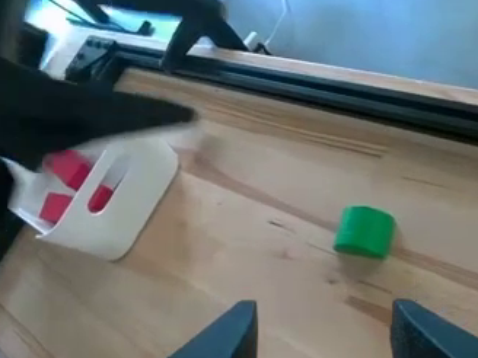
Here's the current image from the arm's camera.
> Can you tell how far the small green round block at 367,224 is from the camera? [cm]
Close to 32.8 cm.
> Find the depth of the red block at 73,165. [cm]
Close to 50.4 cm.
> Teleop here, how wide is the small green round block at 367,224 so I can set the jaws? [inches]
1.5 in or so.
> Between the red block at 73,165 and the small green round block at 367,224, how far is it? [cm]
~34.0 cm
